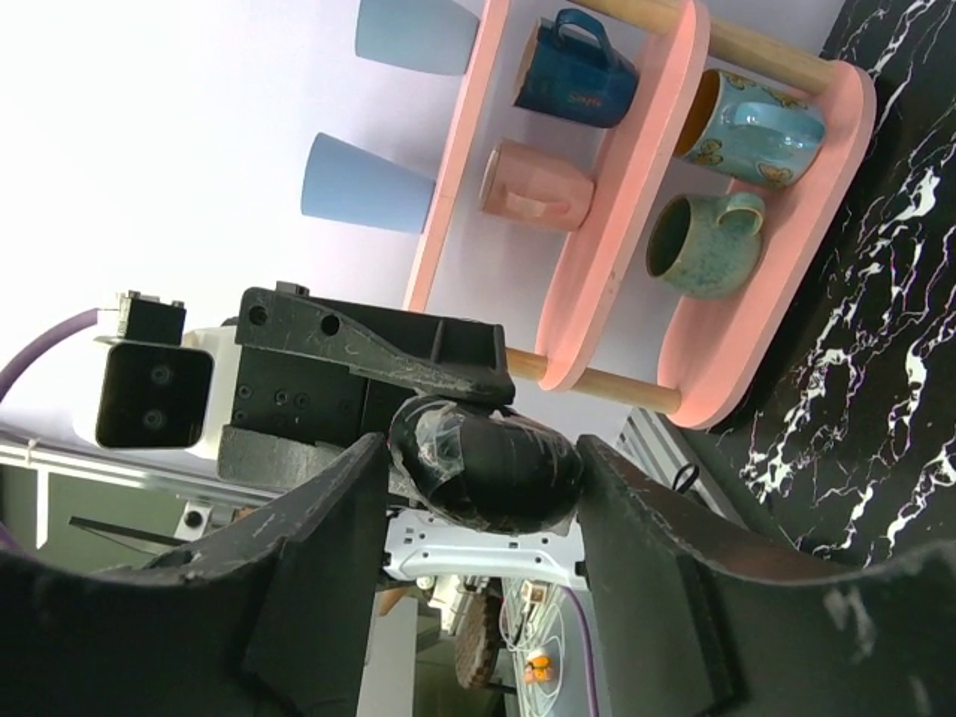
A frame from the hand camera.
Teleop here, how wide is the teal mug near [705, 238] so I can set the jaws?
0.114 meters.
